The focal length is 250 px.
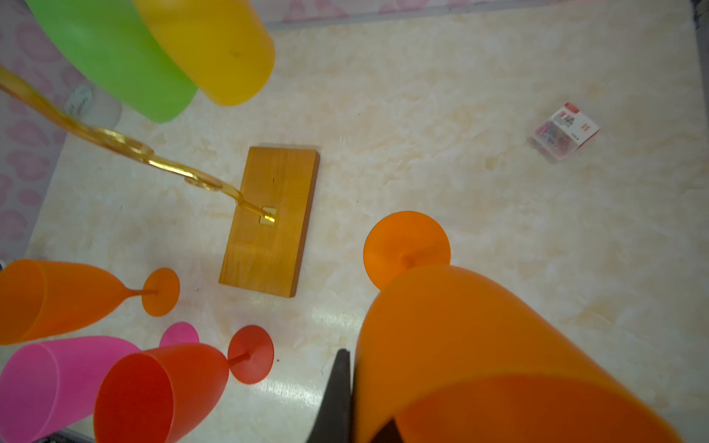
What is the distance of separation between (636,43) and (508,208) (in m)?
0.279

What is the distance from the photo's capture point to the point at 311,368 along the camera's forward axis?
343mm

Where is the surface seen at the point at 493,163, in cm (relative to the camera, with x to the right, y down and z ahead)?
(19.8, -7.8, 34.7)

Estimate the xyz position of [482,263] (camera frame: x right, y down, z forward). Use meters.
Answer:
(0.170, 0.050, 0.324)

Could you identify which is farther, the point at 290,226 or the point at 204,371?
the point at 290,226

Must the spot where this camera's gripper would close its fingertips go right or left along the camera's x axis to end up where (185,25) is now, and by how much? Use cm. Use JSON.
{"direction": "left", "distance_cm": 11.7}

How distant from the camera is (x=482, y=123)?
0.361 meters

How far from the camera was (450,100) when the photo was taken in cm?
37.9

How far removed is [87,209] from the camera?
49.4 centimetres

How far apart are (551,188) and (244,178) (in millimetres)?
445

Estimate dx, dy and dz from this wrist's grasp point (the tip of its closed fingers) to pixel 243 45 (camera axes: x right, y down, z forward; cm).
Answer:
(-8.7, -18.6, 10.7)

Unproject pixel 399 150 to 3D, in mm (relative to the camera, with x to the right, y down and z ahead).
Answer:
(73, -103, 379)

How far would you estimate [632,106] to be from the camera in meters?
0.324

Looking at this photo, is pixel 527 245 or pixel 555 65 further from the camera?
pixel 555 65

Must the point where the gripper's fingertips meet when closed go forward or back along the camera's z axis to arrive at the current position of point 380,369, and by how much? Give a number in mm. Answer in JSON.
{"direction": "back", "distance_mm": 29}

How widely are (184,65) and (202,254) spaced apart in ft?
0.987

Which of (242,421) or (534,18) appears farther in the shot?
(534,18)

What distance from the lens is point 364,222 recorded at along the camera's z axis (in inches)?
14.52

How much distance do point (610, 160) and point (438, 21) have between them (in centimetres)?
31.7

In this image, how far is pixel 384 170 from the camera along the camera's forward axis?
1.242 ft

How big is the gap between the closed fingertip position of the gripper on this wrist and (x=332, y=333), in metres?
0.270

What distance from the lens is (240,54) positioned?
20.2 cm

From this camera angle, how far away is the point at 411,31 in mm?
418

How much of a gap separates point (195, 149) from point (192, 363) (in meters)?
0.373

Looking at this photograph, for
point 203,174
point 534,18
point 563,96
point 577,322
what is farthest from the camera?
point 534,18

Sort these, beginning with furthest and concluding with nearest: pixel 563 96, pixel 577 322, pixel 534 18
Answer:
pixel 534 18 > pixel 563 96 > pixel 577 322

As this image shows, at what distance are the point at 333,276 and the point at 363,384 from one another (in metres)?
0.298
